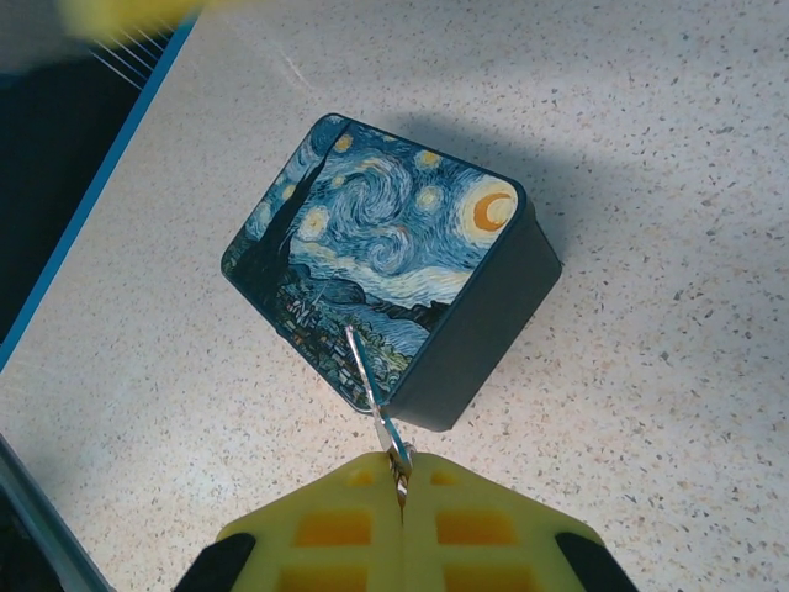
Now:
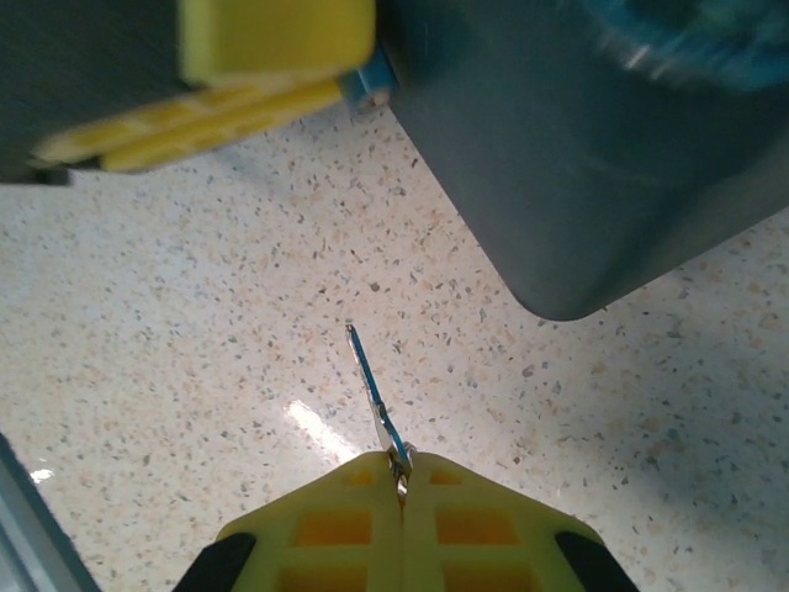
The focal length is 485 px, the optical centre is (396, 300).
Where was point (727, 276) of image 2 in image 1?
[524, 398]
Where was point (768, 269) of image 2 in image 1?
[540, 391]
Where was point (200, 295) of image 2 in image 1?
[253, 457]
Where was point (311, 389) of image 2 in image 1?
hidden
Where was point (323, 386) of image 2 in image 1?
hidden
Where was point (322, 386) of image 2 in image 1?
hidden
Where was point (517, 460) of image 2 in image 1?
hidden
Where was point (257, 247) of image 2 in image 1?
[286, 421]
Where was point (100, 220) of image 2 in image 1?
[185, 418]
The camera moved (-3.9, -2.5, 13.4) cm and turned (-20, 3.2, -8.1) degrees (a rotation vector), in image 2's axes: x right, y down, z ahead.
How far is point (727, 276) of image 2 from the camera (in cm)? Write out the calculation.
In image 1: (524, 398)
Lens distortion: small
Without the rotation = (524, 398) rotated by (20, -3.2, 8.1) degrees = (491, 242)
Parallax in x = 491 - 727 = -236 px
Pixels from centre = 491 - 396 = 95 px
Depth = (focal length * move right - pixels from centre * move ahead) / parallax = (485 * (-3.9) - 95 * 13.4) / (-236) = (-1891.5 - 1273) / (-236) = -3164.5 / (-236) = 13.4 cm
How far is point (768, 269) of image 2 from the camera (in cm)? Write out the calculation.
In image 1: (540, 391)
Lens distortion: small
Without the rotation = (540, 391) rotated by (20, -3.2, 8.1) degrees = (508, 238)
Parallax in x = 508 - 768 = -260 px
Pixels from centre = 508 - 396 = 112 px
Depth = (focal length * move right - pixels from centre * move ahead) / parallax = (485 * (-3.9) - 112 * 13.4) / (-260) = (-1891.5 - 1500.8) / (-260) = -3392.3 / (-260) = 13.0 cm
